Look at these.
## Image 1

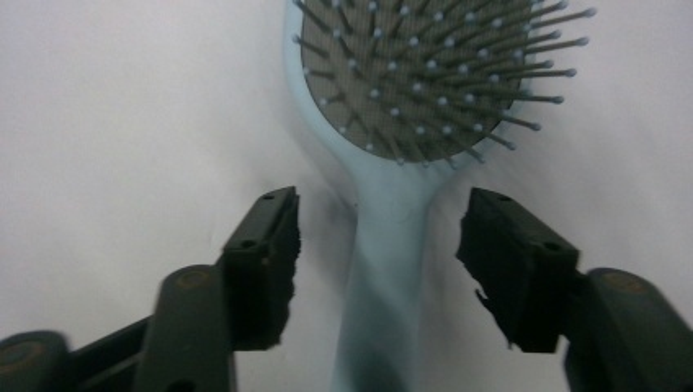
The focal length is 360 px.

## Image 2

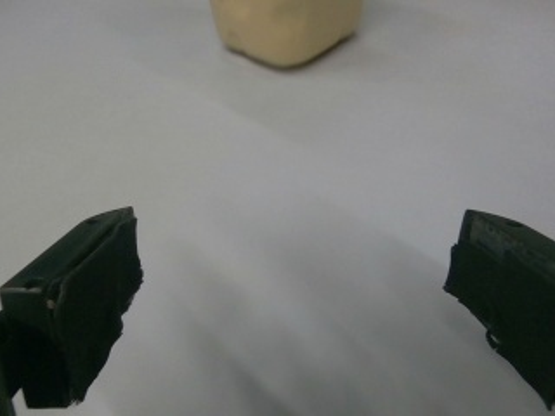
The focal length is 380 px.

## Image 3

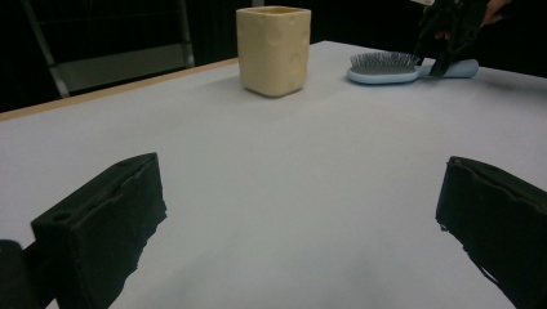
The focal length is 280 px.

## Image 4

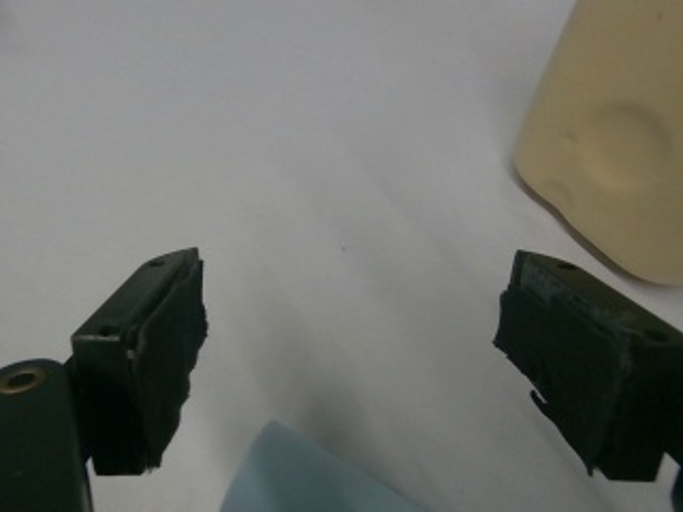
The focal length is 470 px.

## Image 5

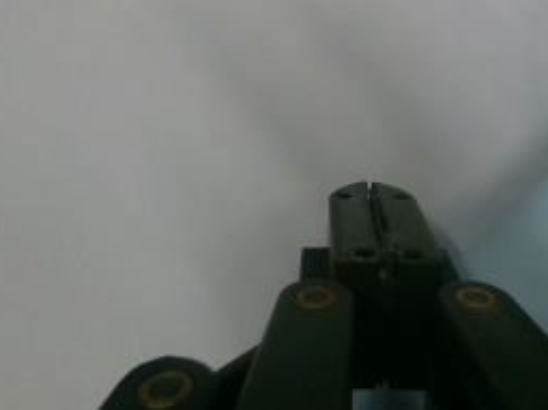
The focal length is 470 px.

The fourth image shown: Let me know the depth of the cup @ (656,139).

13.7cm.

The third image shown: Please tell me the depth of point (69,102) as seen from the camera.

40.1cm.

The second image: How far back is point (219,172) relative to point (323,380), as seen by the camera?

6.7cm.

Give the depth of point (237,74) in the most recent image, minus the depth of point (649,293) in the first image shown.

6.7cm.

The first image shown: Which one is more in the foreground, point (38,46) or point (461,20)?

Point (461,20).

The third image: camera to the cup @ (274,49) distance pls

36.8cm.

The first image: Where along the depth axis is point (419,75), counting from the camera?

7.6cm.

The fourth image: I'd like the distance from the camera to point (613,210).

16.0cm.

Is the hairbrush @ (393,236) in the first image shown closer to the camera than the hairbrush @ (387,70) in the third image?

Yes.

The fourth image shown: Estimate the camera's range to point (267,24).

25.4cm.

